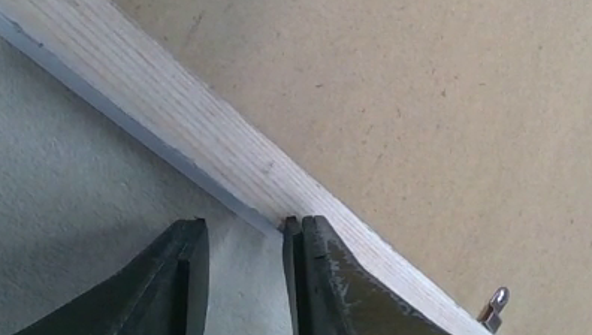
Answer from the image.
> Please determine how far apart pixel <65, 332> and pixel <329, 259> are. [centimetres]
4.7 centimetres.
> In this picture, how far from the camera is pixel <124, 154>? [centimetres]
14.2 centimetres.
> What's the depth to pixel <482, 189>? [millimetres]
206 millimetres.
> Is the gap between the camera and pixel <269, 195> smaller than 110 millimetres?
No.
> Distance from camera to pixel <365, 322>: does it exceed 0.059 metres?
Yes.
